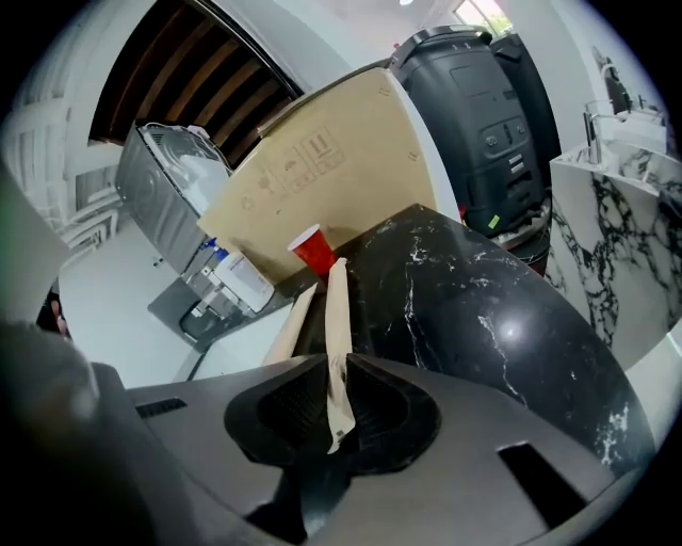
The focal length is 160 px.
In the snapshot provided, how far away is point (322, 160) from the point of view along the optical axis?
250 millimetres

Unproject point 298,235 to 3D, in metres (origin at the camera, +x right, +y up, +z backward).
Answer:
(-0.090, 0.087, -0.353)

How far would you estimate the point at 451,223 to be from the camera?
0.19 metres

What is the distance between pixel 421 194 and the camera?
294mm

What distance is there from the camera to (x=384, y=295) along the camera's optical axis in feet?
0.57

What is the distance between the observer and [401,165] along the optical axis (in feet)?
0.85

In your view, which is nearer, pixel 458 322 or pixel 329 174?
pixel 458 322

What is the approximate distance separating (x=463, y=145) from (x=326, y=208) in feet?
2.04

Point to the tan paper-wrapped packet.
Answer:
(339,320)

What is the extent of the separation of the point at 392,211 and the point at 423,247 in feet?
0.53

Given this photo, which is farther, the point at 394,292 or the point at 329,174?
the point at 329,174

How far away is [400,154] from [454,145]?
465 mm

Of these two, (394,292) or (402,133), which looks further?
(402,133)

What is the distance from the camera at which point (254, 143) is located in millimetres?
1421

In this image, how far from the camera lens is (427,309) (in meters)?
0.13

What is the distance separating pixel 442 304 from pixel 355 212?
0.837ft

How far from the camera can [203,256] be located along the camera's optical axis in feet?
2.28

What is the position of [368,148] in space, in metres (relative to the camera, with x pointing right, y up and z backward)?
(0.052, 0.218, -0.238)
